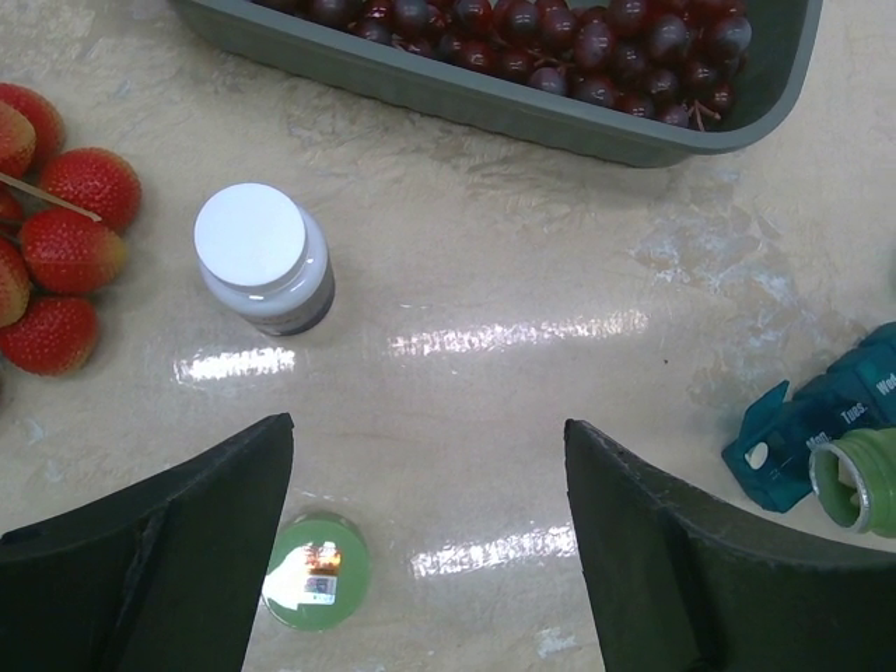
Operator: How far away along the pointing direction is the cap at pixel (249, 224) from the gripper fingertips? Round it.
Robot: I'd say 0.08 m.
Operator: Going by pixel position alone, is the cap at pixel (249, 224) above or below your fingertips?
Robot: In the frame, the cap at pixel (249, 224) is above the fingertips.
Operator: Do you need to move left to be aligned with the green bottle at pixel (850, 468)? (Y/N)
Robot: N
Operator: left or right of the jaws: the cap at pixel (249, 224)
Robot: Left, that's it.
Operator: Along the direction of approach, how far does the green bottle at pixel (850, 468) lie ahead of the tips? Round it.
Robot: Still 0.04 m.
